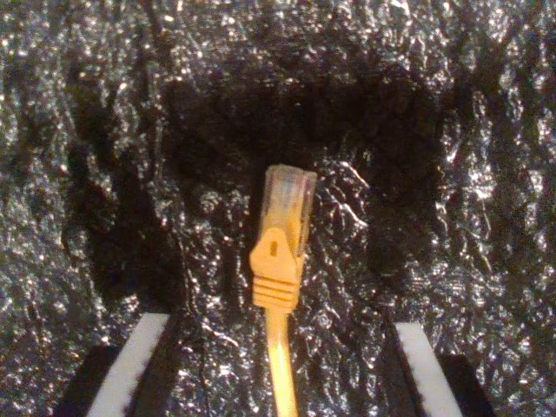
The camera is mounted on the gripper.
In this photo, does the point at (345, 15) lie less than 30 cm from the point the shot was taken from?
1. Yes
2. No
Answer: 1
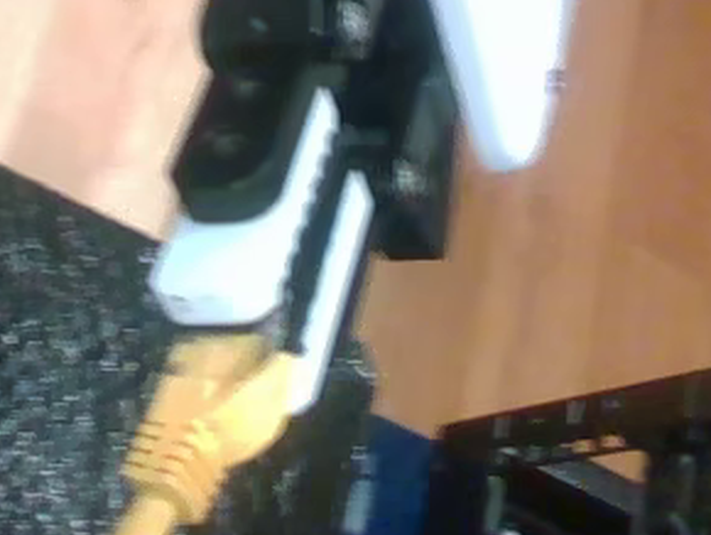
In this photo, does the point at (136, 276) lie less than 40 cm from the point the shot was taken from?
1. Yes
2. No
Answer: 2
